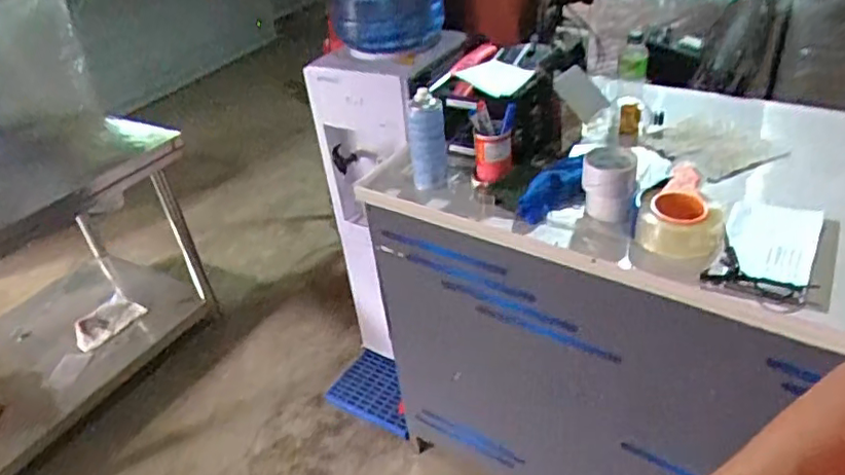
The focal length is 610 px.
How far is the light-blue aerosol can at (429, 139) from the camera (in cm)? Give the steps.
Edge pixels: (421, 87), (430, 189)
True size ≈ 18.6 cm
Size in the image = √((430 - 421)² + (189 - 87)²) = 102 px
Distance = focal length × true size / size in the image = 610 × 18.6 / 102 = 111.2 cm
